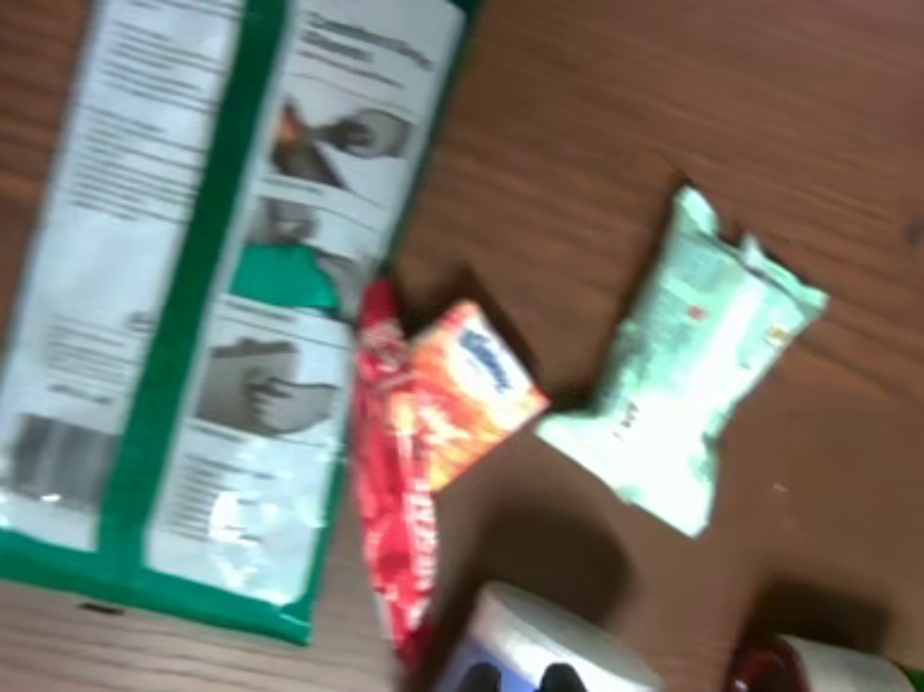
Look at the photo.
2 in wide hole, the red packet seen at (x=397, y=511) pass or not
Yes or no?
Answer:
Yes.
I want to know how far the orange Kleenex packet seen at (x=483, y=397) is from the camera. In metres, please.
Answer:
Roughly 0.307 m.
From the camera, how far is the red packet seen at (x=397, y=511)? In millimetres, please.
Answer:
Roughly 301 mm.
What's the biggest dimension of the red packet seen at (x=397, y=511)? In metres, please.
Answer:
Roughly 0.152 m.
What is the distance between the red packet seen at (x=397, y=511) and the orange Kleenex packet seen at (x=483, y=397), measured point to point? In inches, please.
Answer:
Roughly 2.2 in.
